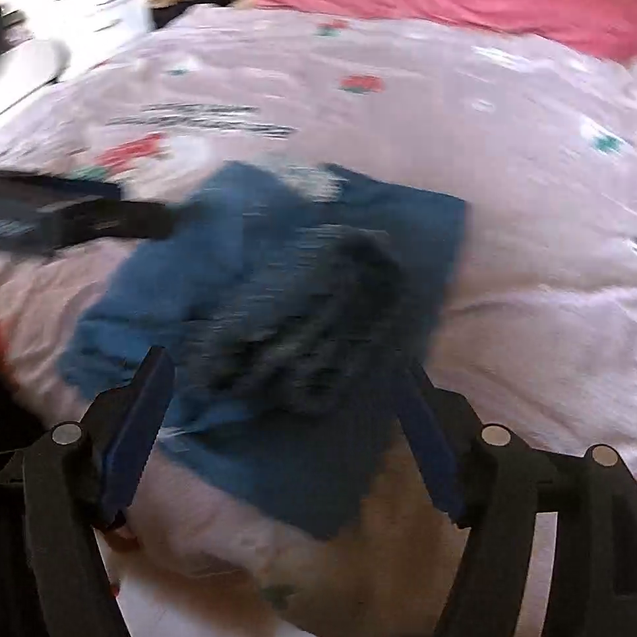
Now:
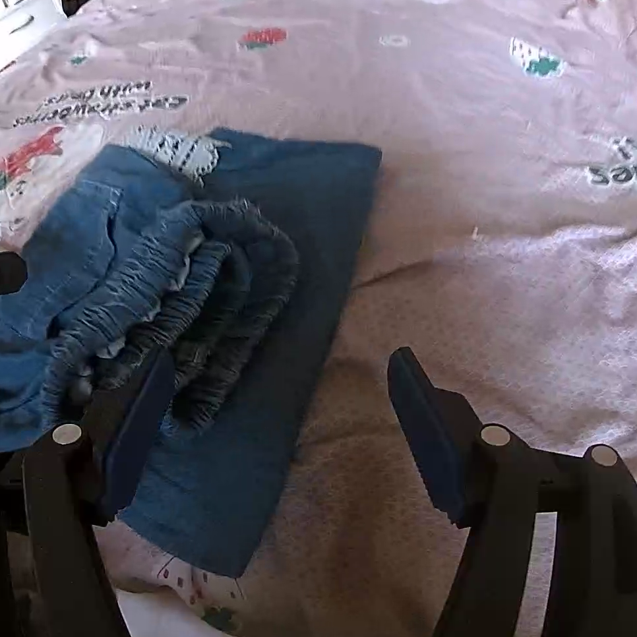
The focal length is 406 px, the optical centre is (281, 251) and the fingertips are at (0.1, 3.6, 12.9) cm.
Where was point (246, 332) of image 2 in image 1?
[365, 337]
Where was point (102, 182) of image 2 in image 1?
[234, 193]
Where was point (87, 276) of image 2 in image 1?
[225, 273]
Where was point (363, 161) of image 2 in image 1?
[455, 211]
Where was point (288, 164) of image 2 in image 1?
[396, 205]
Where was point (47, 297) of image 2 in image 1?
[182, 284]
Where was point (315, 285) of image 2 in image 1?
[417, 308]
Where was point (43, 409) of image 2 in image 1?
[175, 380]
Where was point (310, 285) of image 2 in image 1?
[414, 307]
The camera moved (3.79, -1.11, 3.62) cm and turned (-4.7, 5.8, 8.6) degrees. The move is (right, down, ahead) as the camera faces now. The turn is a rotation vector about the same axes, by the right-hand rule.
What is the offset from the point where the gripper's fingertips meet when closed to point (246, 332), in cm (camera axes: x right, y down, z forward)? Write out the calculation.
Same point in image 1: (365, 337)
Lens distortion: small
Corrected for the turn = (365, 337) rotated by (4.7, -5.8, -8.6) degrees = (331, 292)
Parallax in x = 331 - 246 = 85 px
Pixels from centre = 331 - 281 = 50 px
Depth = (focal length · move right - pixels from centre · move ahead) / parallax = (406 · 3.79 - 50 · 3.62) / 85 = (1538.74 - 181) / 85 = 1357.74 / 85 = 16.0 cm
Right of the camera = (x - centre x) · depth / focal length = (246 - 281) · 16.0 / 406 = -1.4 cm
Down from the camera = (y - centre y) · depth / focal length = (332 - 251) · 16.0 / 406 = 3.2 cm
Offset = (right, down, depth) - fingertips = (-1.4, 3.2, 16.0) - (0.1, 3.6, 12.9) = (-1.5, -0.4, 3.1) cm
Is that point where the fingertips would close? no
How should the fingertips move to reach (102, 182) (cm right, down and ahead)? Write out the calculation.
Same point in image 1: (234, 193)
Lens distortion: too large to triangulate
Depth ≈ 20.3 cm
Right of the camera ≈ -9.8 cm
Down from the camera ≈ -3.7 cm
Offset = (right, down, depth) - fingertips = (-9.8, -3.7, 20.3) - (0.1, 3.6, 12.9) = (-9.9, -7.3, 7.4) cm
Is that point where the fingertips would close? no
